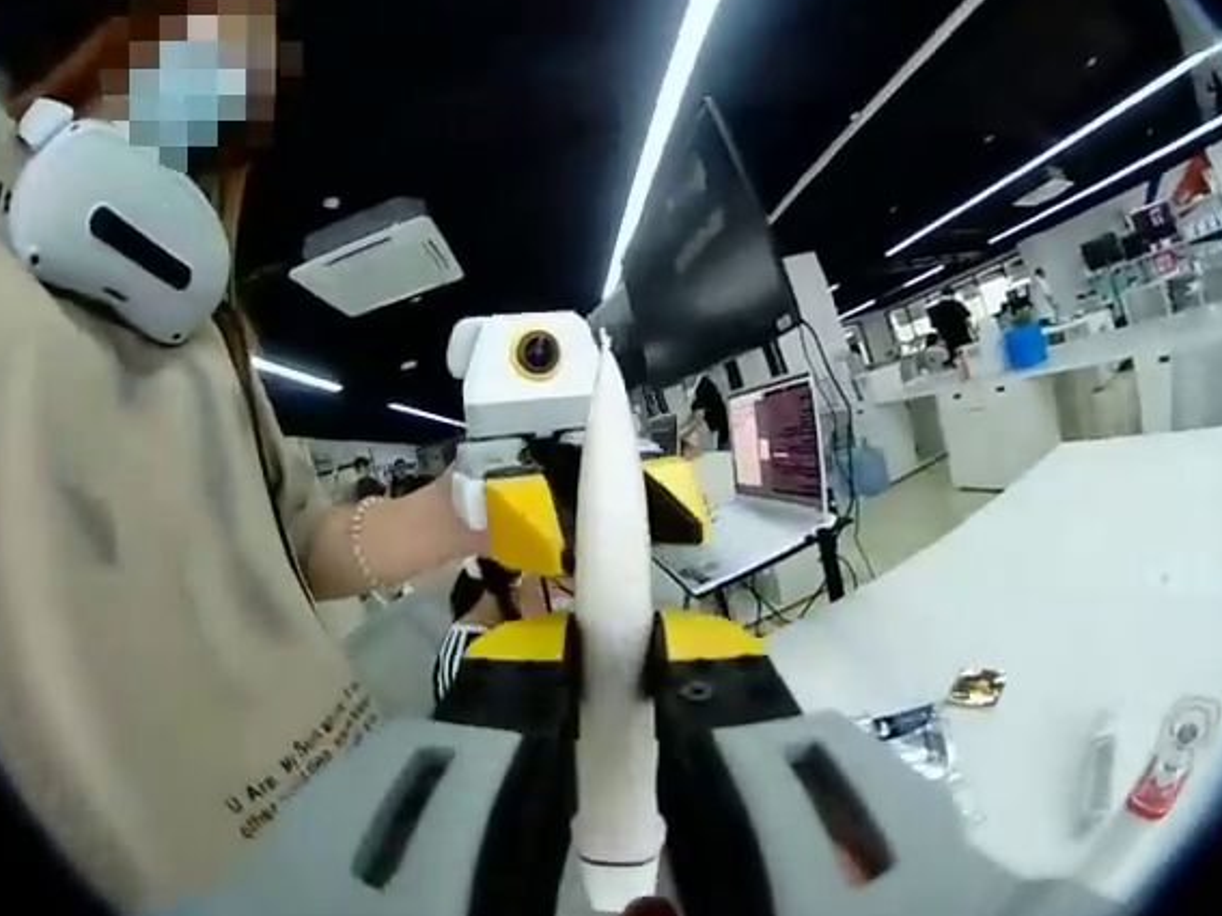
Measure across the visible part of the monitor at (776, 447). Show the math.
Actual size ≈ 21.0 cm
Opposite edges: (770, 383), (782, 499)
Size in pixels = sqrt((782 - 770)^2 + (499 - 383)^2) = 117 px
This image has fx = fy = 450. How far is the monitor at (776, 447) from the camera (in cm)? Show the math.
Depth = focal length * actual size / size in pixels = 450 * 21.0 / 117 = 80.8 cm
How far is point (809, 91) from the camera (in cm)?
211.2
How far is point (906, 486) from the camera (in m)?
3.096
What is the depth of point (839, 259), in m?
5.016
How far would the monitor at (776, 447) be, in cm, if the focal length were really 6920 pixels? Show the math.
Depth = focal length * actual size / size in pixels = 6920 * 21.0 / 117 = 1242.1 cm
